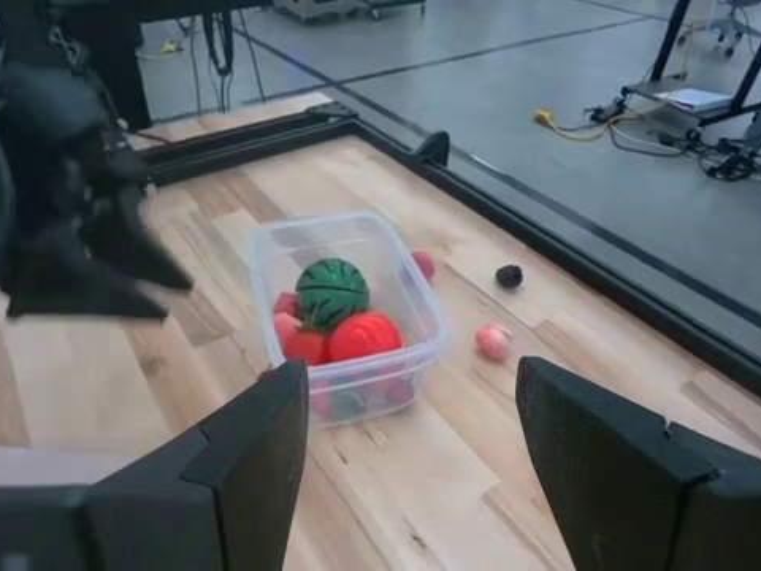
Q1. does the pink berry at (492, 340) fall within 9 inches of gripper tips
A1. no

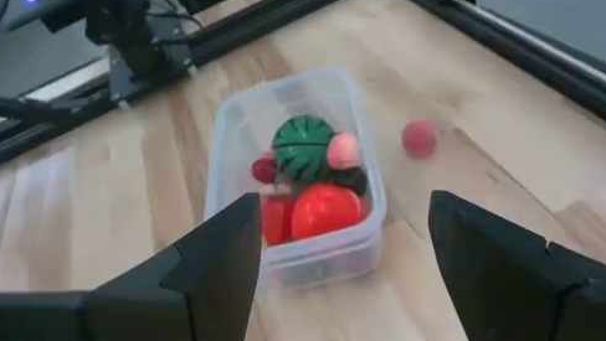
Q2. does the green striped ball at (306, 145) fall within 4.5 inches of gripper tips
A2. no

